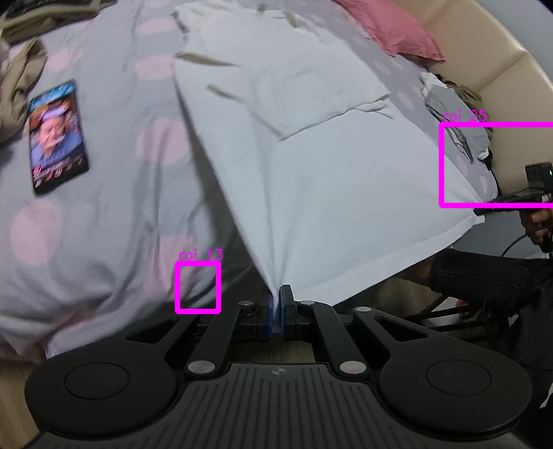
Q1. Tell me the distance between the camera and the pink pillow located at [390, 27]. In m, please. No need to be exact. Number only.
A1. 0.73

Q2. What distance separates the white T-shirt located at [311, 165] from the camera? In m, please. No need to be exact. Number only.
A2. 0.31

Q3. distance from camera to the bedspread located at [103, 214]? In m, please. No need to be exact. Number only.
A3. 0.21

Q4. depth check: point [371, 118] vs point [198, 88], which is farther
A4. point [371, 118]

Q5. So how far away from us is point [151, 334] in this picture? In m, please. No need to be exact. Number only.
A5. 0.08

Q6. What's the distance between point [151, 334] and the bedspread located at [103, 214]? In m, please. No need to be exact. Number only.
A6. 0.19

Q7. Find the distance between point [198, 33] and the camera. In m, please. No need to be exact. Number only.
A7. 0.35

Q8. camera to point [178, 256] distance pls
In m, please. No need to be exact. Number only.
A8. 0.23

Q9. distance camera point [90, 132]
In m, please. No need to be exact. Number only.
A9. 0.22

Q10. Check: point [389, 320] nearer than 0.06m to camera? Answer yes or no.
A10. No.

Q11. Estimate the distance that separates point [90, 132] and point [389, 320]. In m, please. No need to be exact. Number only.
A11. 0.32

